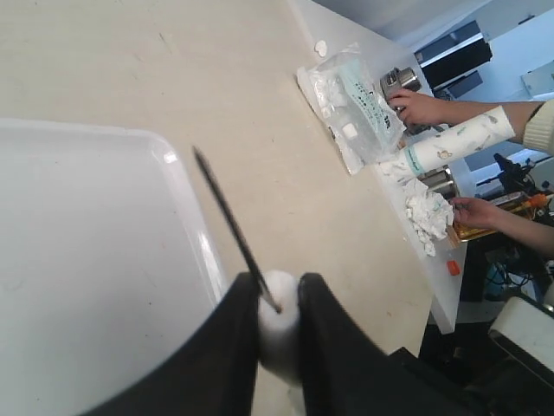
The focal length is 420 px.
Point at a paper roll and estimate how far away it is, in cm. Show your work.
Location: (487, 129)
Edges: (440, 132), (452, 161)
Apparent span = sqrt((452 - 440)^2 + (161 - 132)^2) = 31 px
True span ≈ 6.3 cm
Depth = focal length * true span / apparent span = 420 * 6.3 / 31 = 85.4 cm
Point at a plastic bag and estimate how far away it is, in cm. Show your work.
Location: (366, 129)
Edges: (327, 60), (382, 159)
Apparent span = sqrt((382 - 327)^2 + (159 - 60)^2) = 113 px
True span ≈ 21.5 cm
Depth = focal length * true span / apparent span = 420 * 21.5 / 113 = 79.9 cm
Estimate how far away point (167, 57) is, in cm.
44.9
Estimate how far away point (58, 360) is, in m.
0.235
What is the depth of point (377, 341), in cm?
56.2
